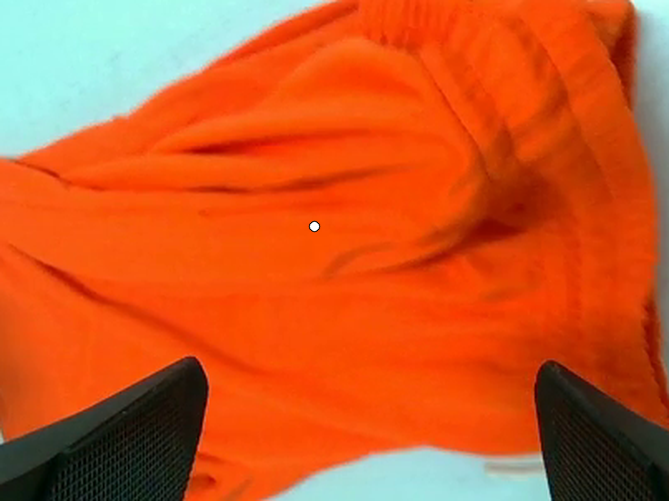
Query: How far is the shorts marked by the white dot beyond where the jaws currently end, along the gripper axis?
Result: 124 millimeters.
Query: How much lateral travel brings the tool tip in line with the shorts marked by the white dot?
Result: 30 millimeters to the left.
